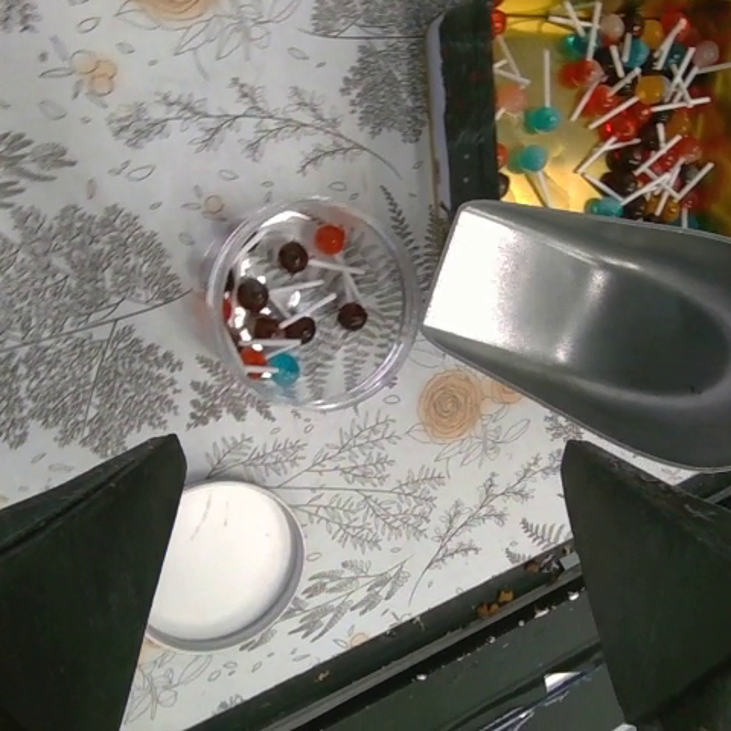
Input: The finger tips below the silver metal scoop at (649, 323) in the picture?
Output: yes
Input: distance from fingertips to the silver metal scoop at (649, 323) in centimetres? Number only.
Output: 15.0
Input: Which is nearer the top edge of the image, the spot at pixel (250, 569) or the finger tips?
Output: the finger tips
